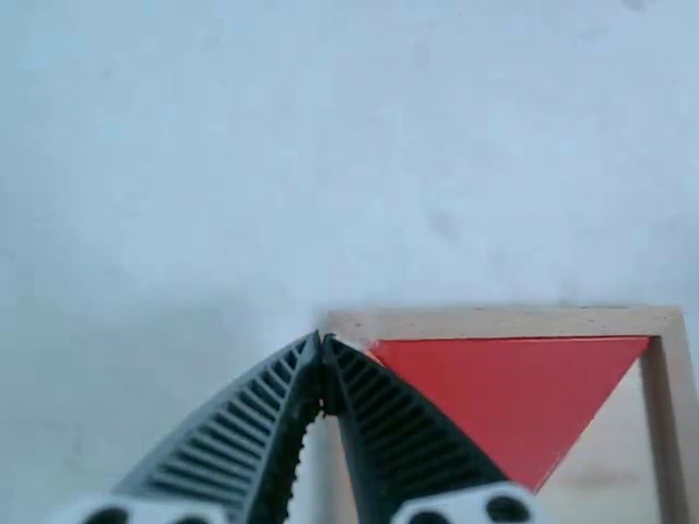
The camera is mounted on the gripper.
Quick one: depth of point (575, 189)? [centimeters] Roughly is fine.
It's 19 centimeters away.

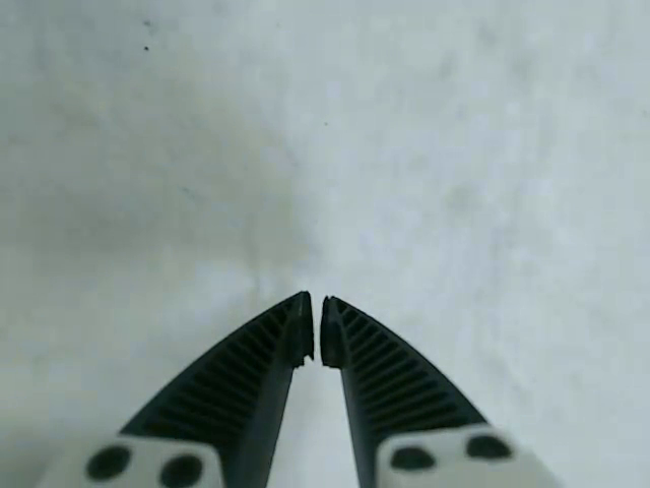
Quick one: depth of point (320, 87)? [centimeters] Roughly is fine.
It's 12 centimeters away.

